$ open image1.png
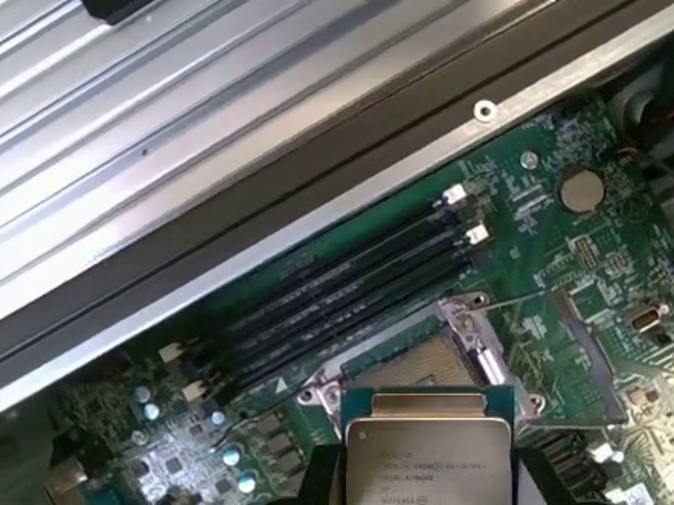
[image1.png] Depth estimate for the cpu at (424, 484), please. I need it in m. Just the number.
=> 0.136
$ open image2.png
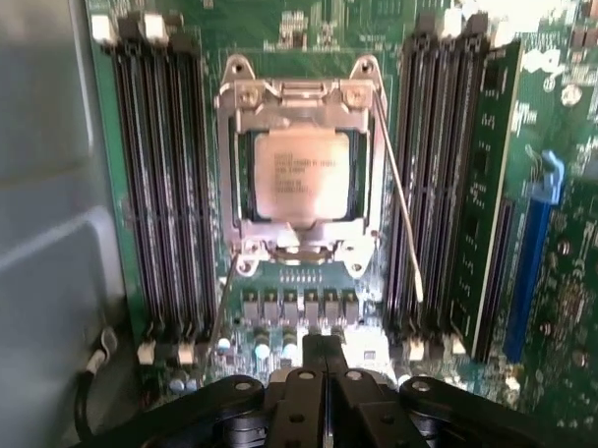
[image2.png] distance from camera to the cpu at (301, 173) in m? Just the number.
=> 0.176
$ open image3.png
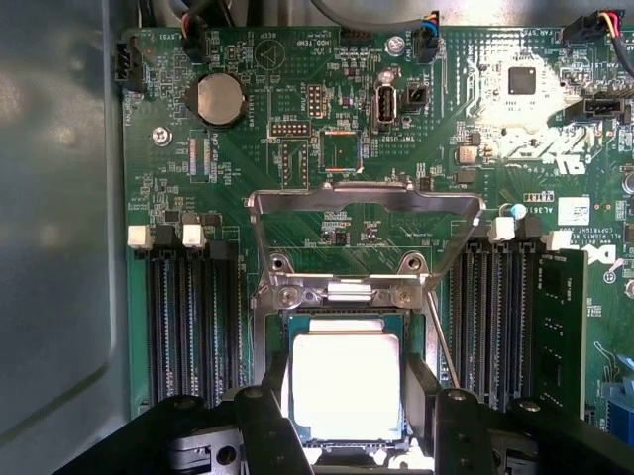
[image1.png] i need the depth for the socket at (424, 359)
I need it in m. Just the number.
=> 0.280
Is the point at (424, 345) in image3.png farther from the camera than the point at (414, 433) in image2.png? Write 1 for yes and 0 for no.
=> 1
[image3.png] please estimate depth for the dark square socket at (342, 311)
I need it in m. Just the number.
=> 0.157
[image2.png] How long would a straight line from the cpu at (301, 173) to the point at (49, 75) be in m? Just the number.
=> 0.106
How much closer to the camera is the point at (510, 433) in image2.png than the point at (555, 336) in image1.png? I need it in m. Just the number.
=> 0.201
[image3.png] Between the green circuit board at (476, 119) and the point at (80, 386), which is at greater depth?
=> green circuit board at (476, 119)
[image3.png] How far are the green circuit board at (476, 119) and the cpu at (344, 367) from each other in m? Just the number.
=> 0.114
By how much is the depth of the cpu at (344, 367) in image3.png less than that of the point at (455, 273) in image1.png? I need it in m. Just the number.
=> 0.130
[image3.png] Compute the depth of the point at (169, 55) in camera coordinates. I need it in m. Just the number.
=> 0.159
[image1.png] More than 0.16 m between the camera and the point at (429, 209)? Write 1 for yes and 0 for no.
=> 1
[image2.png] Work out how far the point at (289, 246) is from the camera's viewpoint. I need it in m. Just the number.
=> 0.188
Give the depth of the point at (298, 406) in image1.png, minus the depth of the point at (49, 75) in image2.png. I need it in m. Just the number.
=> 0.150
